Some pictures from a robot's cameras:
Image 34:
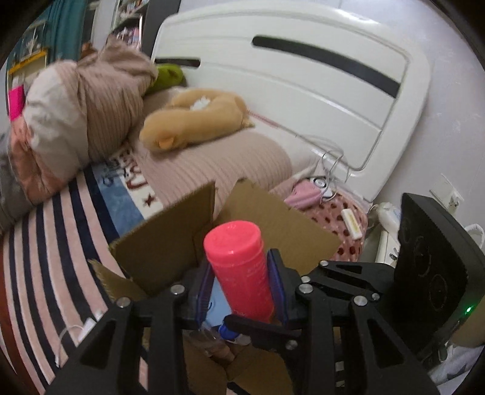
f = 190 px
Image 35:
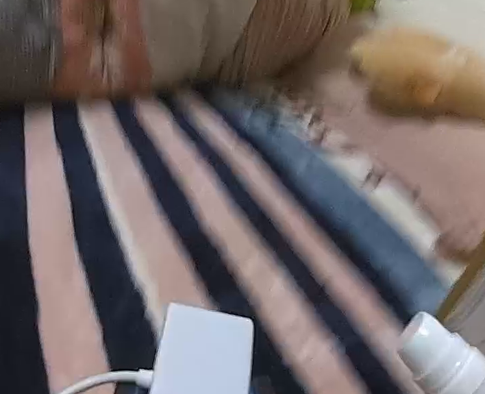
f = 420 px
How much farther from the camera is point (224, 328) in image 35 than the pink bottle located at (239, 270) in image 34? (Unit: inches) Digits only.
1.3
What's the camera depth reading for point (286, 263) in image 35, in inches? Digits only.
12.4
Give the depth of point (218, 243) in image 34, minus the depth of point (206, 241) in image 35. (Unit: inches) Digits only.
-8.7
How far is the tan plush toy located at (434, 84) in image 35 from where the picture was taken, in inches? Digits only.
18.9
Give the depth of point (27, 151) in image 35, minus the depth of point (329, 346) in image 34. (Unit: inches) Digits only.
13.4
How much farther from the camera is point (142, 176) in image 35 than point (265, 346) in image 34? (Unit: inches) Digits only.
11.4
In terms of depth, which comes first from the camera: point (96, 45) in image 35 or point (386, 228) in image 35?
point (386, 228) in image 35
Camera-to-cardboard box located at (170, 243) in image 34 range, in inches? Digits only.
7.6
